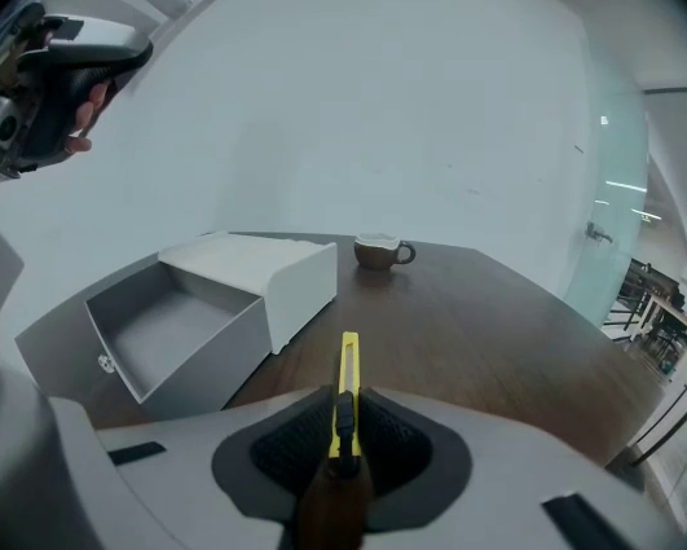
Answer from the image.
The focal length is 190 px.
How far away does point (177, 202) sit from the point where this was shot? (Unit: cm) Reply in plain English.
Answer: In camera coordinates, point (177, 202) has a depth of 75.7 centimeters.
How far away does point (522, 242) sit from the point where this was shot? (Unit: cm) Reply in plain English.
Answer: In camera coordinates, point (522, 242) has a depth of 73.8 centimeters.
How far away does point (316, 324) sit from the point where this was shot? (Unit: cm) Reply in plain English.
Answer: In camera coordinates, point (316, 324) has a depth of 24.3 centimeters.
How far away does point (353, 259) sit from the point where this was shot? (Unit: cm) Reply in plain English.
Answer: In camera coordinates, point (353, 259) has a depth of 49.7 centimeters.
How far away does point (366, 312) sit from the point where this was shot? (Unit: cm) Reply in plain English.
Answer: In camera coordinates, point (366, 312) has a depth of 27.4 centimeters.
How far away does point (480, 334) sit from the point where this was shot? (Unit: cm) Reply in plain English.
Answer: In camera coordinates, point (480, 334) has a depth of 23.2 centimeters.
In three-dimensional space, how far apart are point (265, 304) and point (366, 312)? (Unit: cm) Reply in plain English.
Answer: distance from point (265, 304) to point (366, 312) is roughly 15.3 centimeters
